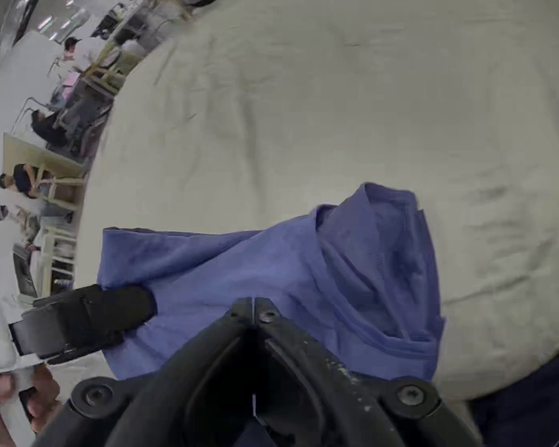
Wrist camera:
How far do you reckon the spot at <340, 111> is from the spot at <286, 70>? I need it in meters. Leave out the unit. 0.128
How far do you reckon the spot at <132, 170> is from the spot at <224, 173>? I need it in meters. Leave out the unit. 0.316
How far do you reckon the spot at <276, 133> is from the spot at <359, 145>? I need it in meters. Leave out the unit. 0.108
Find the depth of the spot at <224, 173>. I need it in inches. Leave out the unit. 11.8
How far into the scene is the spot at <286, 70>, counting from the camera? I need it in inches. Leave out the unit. 11.4
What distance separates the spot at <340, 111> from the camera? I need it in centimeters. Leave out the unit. 23.7
